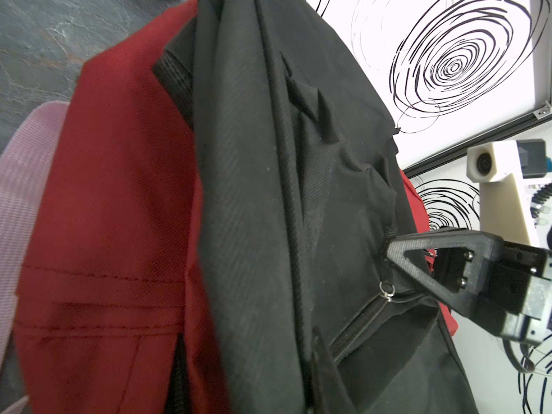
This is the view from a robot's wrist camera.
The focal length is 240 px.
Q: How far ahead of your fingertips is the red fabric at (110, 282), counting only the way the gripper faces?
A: around 1.2 centimeters
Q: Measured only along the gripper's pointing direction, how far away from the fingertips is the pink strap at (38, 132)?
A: around 8.0 centimeters
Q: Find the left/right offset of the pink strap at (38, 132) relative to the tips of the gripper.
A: left 14.9 centimeters
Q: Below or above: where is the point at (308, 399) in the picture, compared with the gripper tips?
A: below
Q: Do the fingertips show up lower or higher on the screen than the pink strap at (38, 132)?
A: lower
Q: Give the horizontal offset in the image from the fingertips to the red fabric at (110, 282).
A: left 7.6 centimeters
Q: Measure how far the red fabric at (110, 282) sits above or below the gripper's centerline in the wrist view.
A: up 1.5 centimeters
